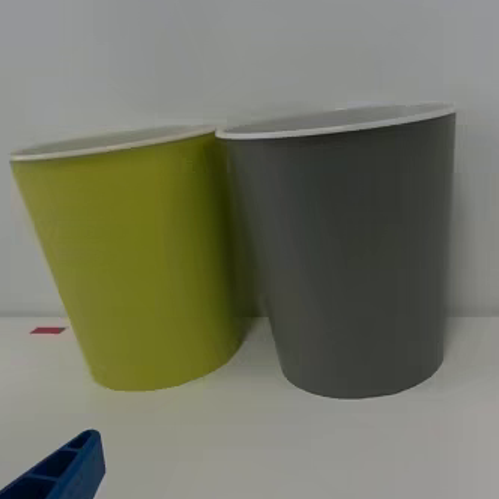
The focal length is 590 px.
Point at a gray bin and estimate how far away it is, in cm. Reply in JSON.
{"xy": [349, 241], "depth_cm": 44.6}
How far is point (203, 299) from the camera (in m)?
0.550
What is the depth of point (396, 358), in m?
0.493
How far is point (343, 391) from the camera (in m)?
0.504
